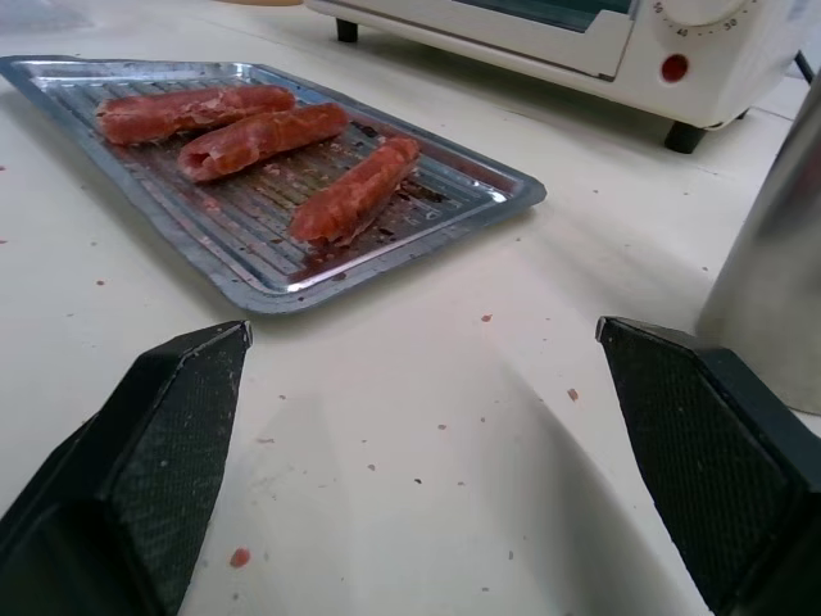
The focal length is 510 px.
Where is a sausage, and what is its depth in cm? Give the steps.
Position in the image: (226, 150)
Edges: (254, 116), (269, 157)
Size in the image = √((269 - 254)² + (157 - 116)²) = 44 px
True size ≈ 1.8 cm
Distance = focal length × true size / size in the image = 510 × 1.8 / 44 = 20.9 cm
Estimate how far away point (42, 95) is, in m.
0.229
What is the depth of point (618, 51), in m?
0.276
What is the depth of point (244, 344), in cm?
9.6
